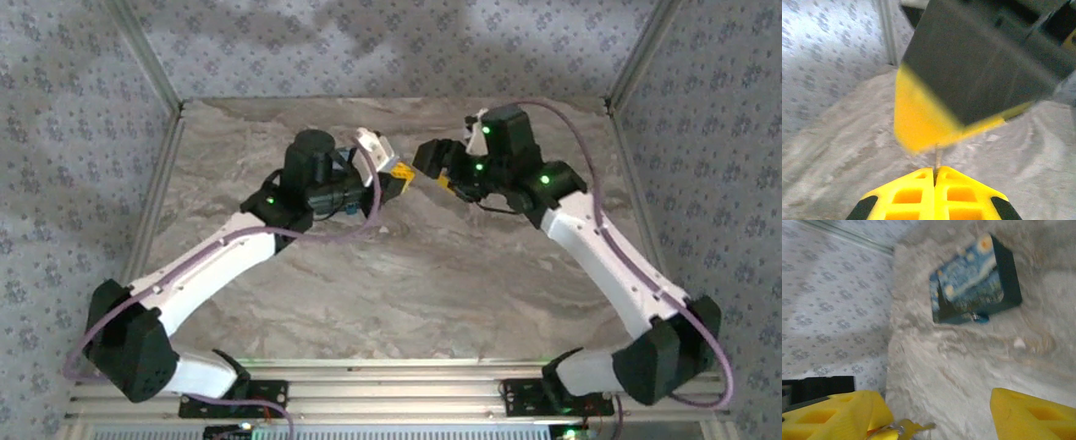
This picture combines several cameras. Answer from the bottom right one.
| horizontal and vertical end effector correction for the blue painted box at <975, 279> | right by 8.3 centimetres; up by 1.6 centimetres |
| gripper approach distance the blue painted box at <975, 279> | 26.7 centimetres |
